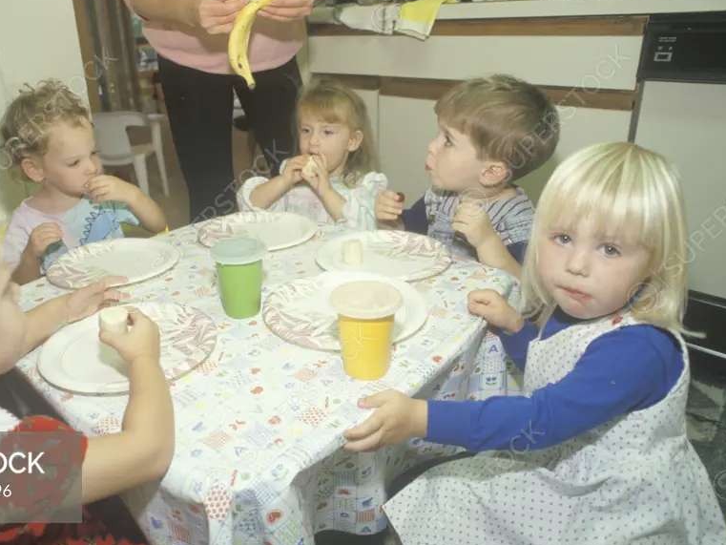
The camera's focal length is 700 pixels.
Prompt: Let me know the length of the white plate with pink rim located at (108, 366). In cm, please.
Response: 20.5 centimeters

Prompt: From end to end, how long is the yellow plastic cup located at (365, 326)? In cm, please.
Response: 10.4 centimeters

